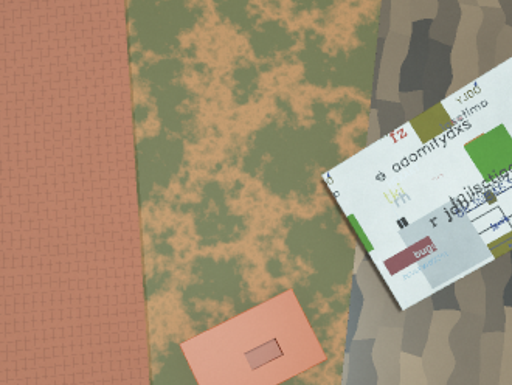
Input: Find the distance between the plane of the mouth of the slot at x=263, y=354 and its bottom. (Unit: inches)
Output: 0.5
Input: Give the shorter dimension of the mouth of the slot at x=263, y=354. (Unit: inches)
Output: 0.4
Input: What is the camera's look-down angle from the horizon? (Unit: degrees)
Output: 77
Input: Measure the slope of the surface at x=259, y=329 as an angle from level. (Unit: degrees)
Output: 0
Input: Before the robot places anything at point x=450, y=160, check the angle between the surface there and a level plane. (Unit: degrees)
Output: 19
